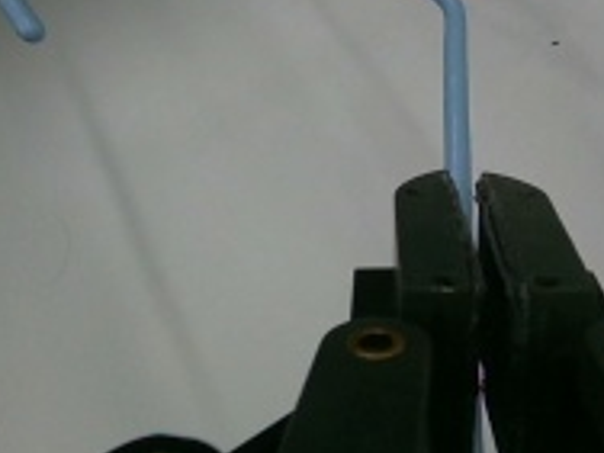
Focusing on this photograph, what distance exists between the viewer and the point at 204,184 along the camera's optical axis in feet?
0.70

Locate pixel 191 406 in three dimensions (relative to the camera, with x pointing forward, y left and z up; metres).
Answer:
(0.184, 0.027, -0.045)

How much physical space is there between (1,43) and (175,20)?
6.8 cm

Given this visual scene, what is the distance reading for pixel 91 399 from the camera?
0.19 m

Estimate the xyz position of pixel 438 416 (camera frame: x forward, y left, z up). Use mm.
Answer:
(77, -15, -21)

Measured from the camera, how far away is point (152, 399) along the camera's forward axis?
188mm

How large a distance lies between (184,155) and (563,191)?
4.45 inches

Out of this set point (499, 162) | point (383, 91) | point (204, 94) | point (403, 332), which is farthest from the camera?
point (204, 94)

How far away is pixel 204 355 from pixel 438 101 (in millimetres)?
95

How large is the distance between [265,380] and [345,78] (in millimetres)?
93

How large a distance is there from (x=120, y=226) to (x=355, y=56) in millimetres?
87

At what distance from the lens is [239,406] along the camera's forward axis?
18.0cm

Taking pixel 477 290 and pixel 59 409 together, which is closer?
pixel 477 290

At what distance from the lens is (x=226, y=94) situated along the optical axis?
0.737ft

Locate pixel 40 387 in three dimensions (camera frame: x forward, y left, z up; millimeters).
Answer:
(201, 69, -43)

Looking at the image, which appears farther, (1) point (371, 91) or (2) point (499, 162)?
(1) point (371, 91)

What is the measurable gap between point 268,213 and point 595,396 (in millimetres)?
143

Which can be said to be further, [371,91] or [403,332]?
[371,91]

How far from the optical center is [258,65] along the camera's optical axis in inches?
8.90

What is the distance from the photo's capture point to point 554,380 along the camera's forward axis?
7.4 centimetres

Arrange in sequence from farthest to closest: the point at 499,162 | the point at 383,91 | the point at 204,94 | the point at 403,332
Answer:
the point at 204,94 > the point at 383,91 > the point at 499,162 > the point at 403,332

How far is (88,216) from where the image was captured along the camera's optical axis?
8.69 inches

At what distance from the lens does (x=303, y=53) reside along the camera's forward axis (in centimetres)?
22.2
